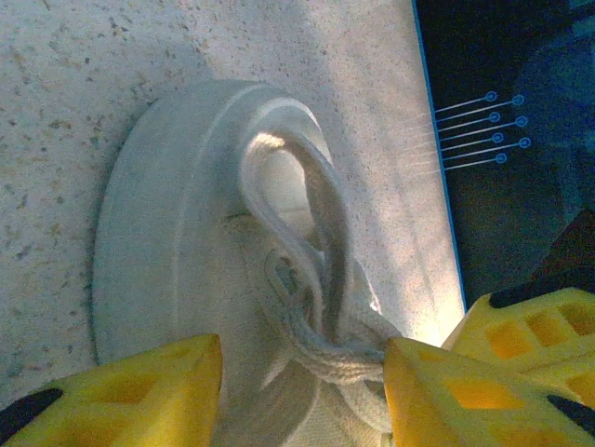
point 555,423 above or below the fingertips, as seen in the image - below
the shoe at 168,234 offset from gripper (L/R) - left 4 centimeters
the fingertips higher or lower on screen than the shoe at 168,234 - lower
